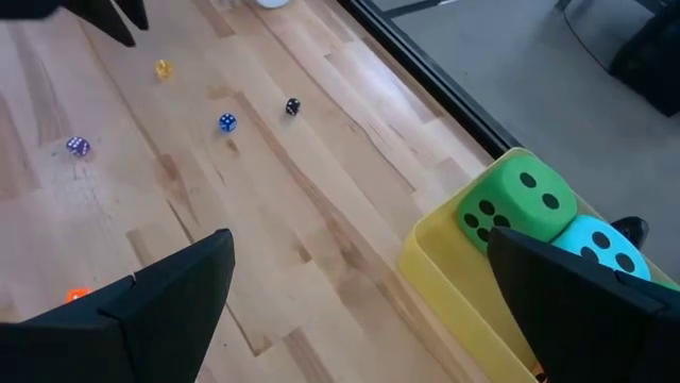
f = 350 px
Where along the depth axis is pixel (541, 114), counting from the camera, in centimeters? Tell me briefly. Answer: Looking through the camera, pixel (541, 114) is about 189.2 centimeters away.
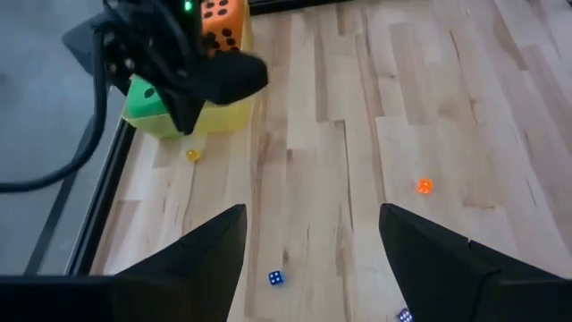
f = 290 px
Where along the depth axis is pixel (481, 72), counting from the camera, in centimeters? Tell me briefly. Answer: Looking through the camera, pixel (481, 72) is about 42.6 centimeters away.
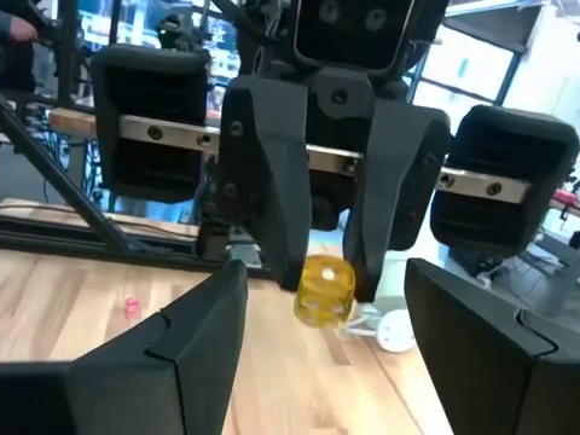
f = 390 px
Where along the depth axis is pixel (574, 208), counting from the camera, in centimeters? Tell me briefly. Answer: Looking through the camera, pixel (574, 208) is about 299.1 centimeters away.
